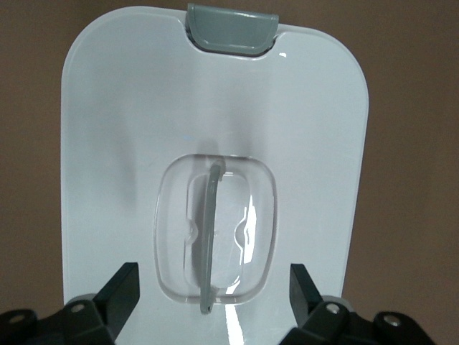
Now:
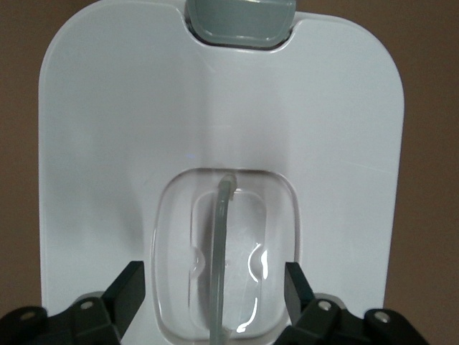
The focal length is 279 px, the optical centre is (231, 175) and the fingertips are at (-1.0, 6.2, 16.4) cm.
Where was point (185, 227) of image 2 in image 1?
[182, 203]
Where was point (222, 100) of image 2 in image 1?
[215, 98]
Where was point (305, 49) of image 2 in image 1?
[286, 57]
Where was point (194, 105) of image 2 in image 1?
[192, 101]
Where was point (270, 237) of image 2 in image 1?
[253, 213]
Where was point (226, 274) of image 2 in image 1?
[215, 242]
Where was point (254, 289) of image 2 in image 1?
[238, 255]
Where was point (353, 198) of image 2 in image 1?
[323, 183]
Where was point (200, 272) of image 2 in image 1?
[194, 240]
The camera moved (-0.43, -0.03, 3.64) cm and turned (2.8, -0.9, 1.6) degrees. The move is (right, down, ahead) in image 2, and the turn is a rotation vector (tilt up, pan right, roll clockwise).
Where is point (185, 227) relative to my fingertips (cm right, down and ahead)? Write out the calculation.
In image 1: (182, 203)
Lens distortion: small
Corrected for the turn = (182, 203) rotated by (-2.8, 0.9, -1.6) degrees = (187, 218)
Disparity in y = 218 - 227 = -9 px, too small to triangulate
Estimated depth ≈ 18.1 cm
Right of the camera = (x - centre x) · depth / focal length = (185 - 231) · 18.1 / 279 = -3.0 cm
Down from the camera = (y - centre y) · depth / focal length = (227 - 175) · 18.1 / 279 = 3.4 cm
Offset = (right, down, depth) - fingertips = (-3.0, 3.4, 18.1) - (-1.0, 6.2, 16.4) = (-2.0, -2.8, 1.7) cm
Would the fingertips close on that exact spot? no
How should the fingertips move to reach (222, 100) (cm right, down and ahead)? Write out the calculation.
In image 1: (215, 98)
Lens distortion: small
Corrected for the turn = (215, 98) rotated by (-2.8, 0.9, -1.6) degrees = (218, 113)
Disparity in y = 113 - 100 = 13 px
Pixels from centre = 113 - 175 = -62 px
Depth = (focal length · move down - pixels from centre · move ahead) / disparity = (279 · (-0.03) - (-62) · 3.64) / 13 = (-8.37 - (-225.68)) / 13 = 217.31 / 13 = 16.7 cm
Right of the camera = (x - centre x) · depth / focal length = (222 - 231) · 16.7 / 279 = -0.5 cm
Down from the camera = (y - centre y) · depth / focal length = (100 - 175) · 16.7 / 279 = -4.5 cm
Offset = (right, down, depth) - fingertips = (-0.5, -4.5, 16.7) - (-1.0, 6.2, 16.4) = (0.5, -10.7, 0.3) cm
Would the fingertips close on that exact spot? no
